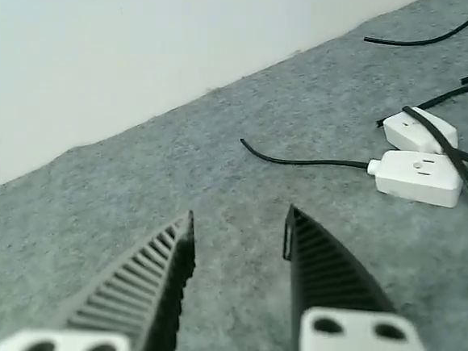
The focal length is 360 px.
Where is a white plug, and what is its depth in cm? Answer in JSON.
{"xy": [420, 177], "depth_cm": 23.3}
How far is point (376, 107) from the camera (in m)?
0.34
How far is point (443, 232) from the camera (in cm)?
21.9
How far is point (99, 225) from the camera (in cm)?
32.5
